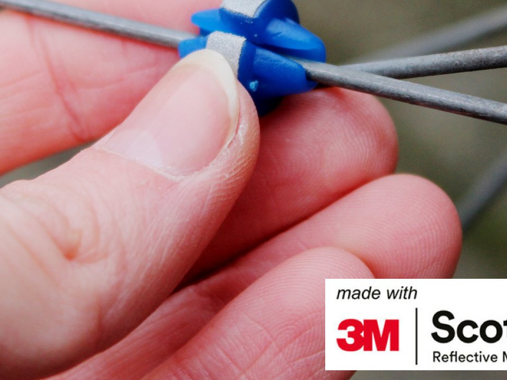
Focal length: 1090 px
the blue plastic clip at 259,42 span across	1.0cm.
